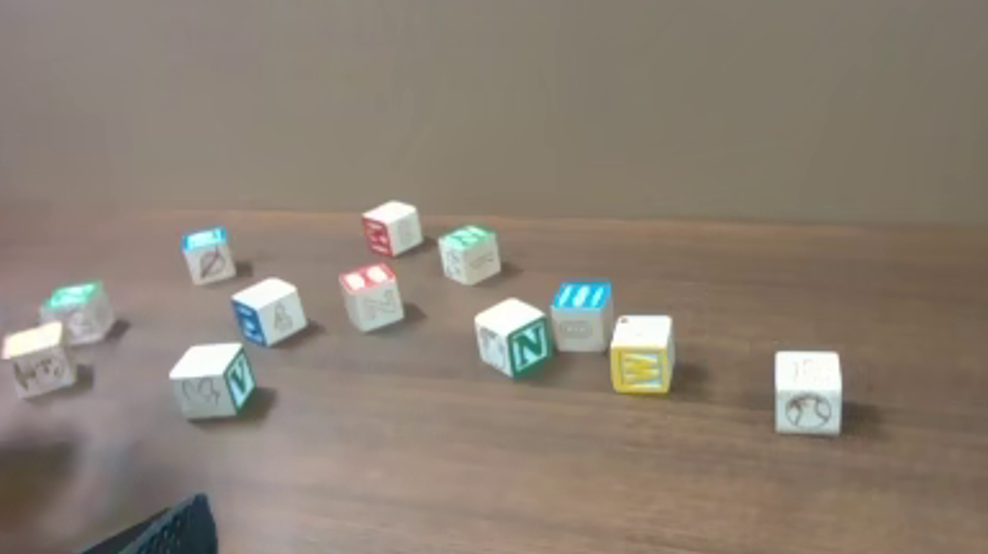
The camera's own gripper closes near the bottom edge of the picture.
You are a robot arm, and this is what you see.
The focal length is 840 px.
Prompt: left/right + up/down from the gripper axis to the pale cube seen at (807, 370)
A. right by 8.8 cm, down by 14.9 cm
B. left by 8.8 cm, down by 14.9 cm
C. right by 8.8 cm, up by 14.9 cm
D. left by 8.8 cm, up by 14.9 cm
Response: A.

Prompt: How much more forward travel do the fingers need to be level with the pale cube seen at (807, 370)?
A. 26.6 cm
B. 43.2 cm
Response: A.

